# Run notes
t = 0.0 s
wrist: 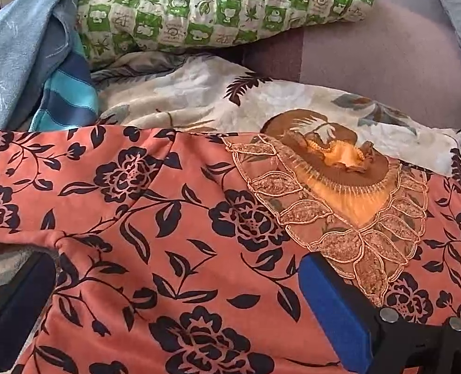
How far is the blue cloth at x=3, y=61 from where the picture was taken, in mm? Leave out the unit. 272
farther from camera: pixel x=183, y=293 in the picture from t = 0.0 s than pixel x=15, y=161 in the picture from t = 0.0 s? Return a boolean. False
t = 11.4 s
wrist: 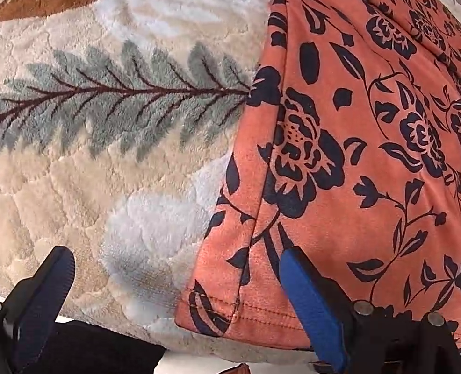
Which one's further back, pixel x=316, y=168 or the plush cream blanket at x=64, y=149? pixel x=316, y=168
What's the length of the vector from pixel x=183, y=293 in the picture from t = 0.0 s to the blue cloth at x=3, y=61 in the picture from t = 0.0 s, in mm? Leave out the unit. 377
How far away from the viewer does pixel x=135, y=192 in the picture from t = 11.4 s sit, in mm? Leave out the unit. 133
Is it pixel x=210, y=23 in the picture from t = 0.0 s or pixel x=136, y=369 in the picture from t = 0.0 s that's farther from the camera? pixel x=210, y=23 in the picture from t = 0.0 s
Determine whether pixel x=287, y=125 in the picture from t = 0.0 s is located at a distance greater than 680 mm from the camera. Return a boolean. False
